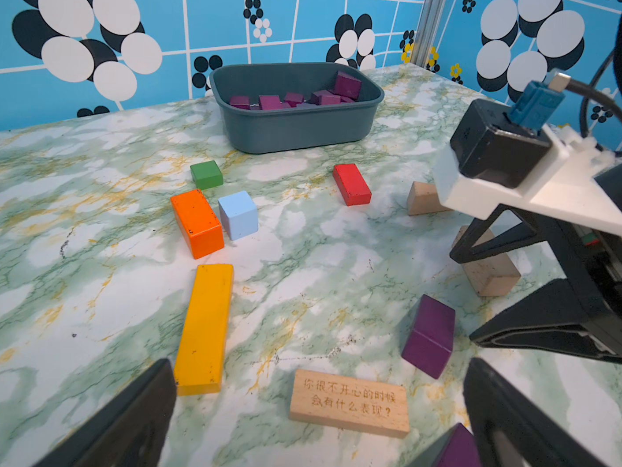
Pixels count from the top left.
Compare the depth of the spot at pixel (401, 263) and the spot at pixel (207, 303); which is closer to the camera? Answer in a sentence.
The spot at pixel (207, 303) sits closer.
Compare the depth of the spot at pixel (255, 212) and the spot at pixel (456, 351); which is closer to the camera? Answer in a sentence.
The spot at pixel (456, 351) sits closer.
Compare the depth of the spot at pixel (520, 31) and the spot at pixel (408, 242); which is closer to the camera? Answer in a sentence.
The spot at pixel (408, 242) sits closer.
For this image, determine the depth of the spot at pixel (470, 281). Answer in a sentence.
The depth is 29 cm.
Straight-line distance, the spot at pixel (520, 31) to the spot at pixel (255, 212)? Answer in a sentence.
It comes to 72 cm.
